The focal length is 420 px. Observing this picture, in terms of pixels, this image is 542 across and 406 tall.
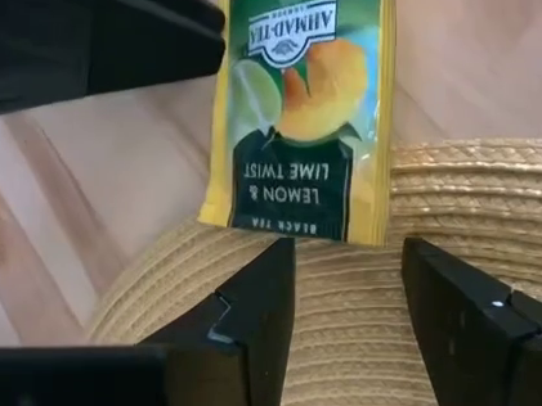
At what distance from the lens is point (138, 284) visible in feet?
0.55

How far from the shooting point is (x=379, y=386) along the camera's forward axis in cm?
11.5

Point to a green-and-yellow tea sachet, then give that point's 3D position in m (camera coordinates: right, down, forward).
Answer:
(301, 103), at (0.009, -0.028, 0.118)

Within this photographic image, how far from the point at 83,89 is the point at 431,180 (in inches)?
3.77

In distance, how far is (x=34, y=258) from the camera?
0.672 ft

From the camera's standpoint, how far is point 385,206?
110 millimetres

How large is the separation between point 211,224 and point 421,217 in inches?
2.68

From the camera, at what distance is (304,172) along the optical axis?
4.65 inches

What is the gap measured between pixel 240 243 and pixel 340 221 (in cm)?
4.0

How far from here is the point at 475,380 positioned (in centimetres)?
6.9

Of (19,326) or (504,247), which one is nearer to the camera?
(504,247)

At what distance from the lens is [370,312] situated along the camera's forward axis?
116 millimetres

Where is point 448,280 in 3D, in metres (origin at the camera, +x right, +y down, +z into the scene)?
(0.034, 0.015, 0.078)

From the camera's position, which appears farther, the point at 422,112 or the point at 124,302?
the point at 124,302

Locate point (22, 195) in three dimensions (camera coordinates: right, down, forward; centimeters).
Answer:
(-11.4, -0.4, 20.8)

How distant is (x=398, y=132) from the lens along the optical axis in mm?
109

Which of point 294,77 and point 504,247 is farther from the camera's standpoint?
point 294,77
